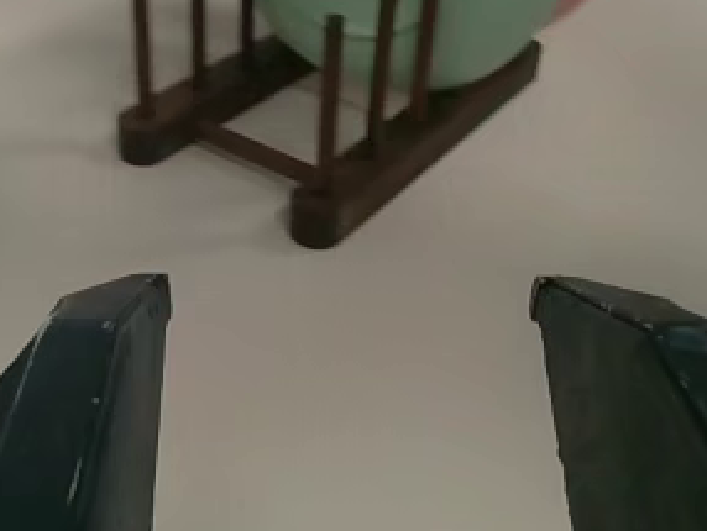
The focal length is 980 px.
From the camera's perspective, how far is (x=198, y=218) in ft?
1.247

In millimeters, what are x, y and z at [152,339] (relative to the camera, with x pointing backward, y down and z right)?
(-90, 7, -19)

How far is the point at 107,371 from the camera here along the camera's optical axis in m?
0.072

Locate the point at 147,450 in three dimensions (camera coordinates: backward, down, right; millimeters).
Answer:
(-84, 16, -18)

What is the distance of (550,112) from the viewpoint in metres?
0.469

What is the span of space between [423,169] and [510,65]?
3.41 inches

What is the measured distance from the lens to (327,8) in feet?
1.371

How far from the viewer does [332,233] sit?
36.5 cm

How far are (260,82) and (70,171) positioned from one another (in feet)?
0.330

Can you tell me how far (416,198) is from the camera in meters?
0.405

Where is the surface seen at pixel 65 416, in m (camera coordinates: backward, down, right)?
(-0.068, 0.011, -0.020)

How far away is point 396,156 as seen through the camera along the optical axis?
1.291 ft

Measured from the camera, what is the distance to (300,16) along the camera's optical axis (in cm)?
42.8

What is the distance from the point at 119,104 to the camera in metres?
0.444
